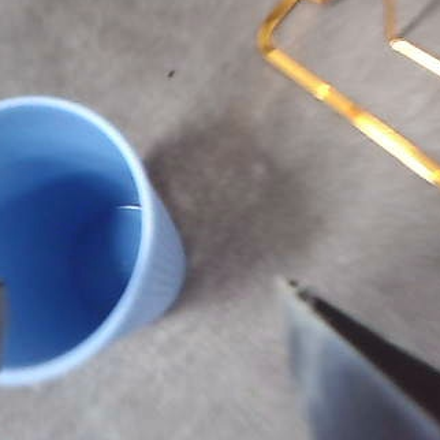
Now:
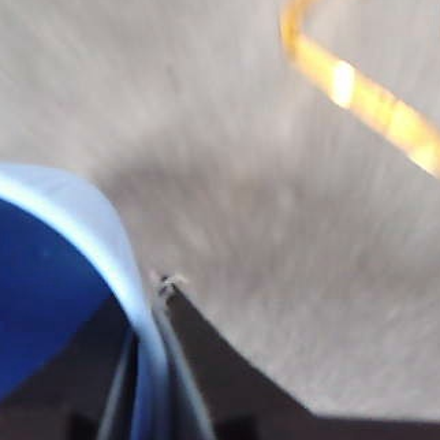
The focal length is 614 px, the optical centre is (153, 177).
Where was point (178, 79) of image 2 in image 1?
[177, 79]
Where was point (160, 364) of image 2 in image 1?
moved
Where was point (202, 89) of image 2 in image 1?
[196, 87]
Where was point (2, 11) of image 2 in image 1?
[35, 22]
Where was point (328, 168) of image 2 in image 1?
[293, 150]
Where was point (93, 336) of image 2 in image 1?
on the gripper
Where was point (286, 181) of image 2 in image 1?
[260, 159]
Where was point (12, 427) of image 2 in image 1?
on the gripper
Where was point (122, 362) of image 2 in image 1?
on the gripper
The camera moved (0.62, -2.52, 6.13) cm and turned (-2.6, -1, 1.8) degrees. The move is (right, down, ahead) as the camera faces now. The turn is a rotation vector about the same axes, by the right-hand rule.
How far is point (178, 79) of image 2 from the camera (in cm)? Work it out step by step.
Same point in image 1: (177, 79)
Lens distortion: small
Corrected for the turn = (177, 79) rotated by (2.6, 1, -1.8) degrees = (184, 49)
Shift in y = 49 - 79 = -30 px
Pixels from centre = 49 - 177 = -128 px
Depth = (focal length * move down - pixels from centre * move ahead) / shift = (614 * (-2.52) - (-128) * 6.13) / (-30) = (-1547.28 - (-784.64)) / (-30) = -762.64 / (-30) = 25.4 cm
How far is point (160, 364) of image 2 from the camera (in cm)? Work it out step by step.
Same point in image 1: it moved, so can't triangulate
Depth by eye: about 10.3 cm
